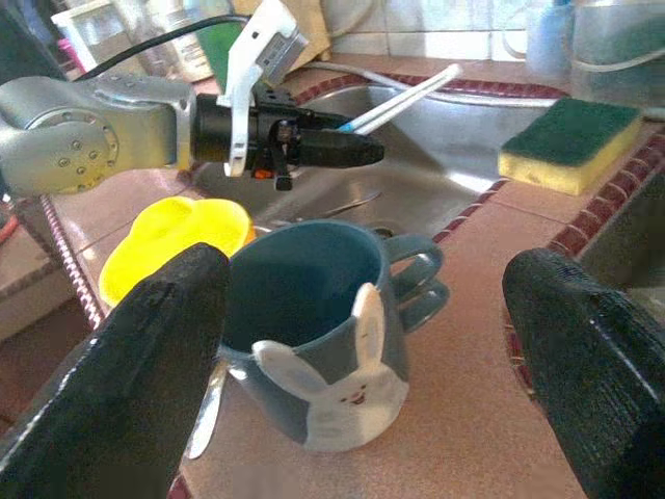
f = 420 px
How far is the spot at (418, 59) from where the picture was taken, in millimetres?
around 644 mm
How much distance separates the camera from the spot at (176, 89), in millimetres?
around 274 mm
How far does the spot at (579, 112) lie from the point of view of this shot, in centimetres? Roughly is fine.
around 35 cm
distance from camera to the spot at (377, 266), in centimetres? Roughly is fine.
around 18 cm
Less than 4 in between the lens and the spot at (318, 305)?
no
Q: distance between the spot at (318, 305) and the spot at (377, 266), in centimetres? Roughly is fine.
around 6 cm
